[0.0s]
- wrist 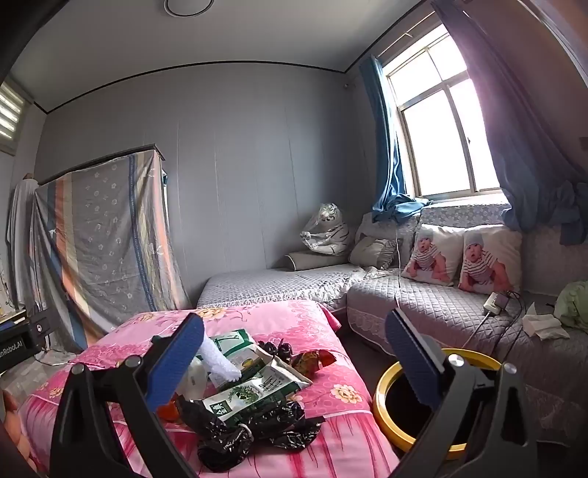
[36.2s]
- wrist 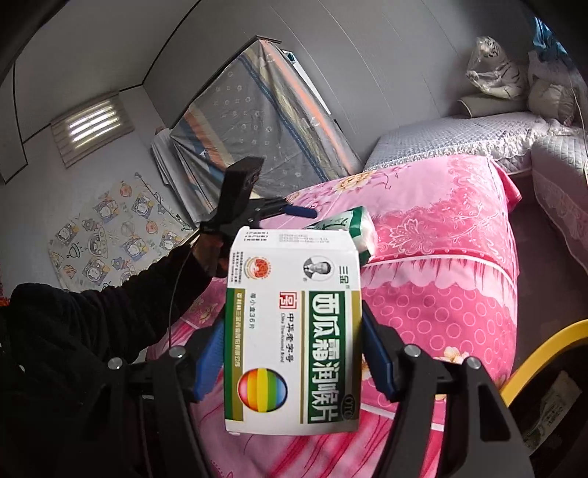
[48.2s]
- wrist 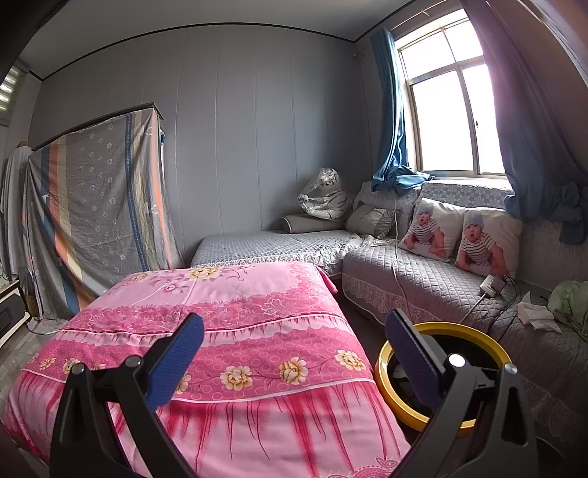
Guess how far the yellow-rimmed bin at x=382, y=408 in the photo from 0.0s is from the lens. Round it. Approx. 1 ft.
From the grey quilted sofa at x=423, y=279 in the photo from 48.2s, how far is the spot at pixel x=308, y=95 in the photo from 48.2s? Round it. Approx. 7 ft.
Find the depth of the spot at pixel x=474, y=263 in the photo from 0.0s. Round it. Approx. 3 ft.
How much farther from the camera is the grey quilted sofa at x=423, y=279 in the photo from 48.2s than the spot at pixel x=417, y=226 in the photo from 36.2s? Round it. 2 ft.
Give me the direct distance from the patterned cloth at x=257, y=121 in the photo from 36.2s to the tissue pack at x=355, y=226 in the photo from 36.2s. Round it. Approx. 5 ft.
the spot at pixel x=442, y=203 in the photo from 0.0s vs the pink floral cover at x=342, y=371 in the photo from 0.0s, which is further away The spot at pixel x=442, y=203 in the photo from 0.0s.
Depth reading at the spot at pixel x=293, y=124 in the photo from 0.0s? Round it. Approx. 8 ft.
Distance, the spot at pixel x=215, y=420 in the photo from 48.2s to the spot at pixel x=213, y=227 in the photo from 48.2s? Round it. Approx. 7 ft.
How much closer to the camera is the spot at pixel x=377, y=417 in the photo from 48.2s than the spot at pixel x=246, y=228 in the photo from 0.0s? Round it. 7 ft.
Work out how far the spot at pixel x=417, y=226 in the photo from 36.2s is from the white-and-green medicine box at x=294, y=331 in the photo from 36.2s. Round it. Approx. 1 ft.
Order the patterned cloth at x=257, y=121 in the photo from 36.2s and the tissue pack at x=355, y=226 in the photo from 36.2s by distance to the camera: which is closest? The tissue pack.
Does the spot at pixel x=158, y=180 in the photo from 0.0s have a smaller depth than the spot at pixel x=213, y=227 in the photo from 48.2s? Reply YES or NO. YES.
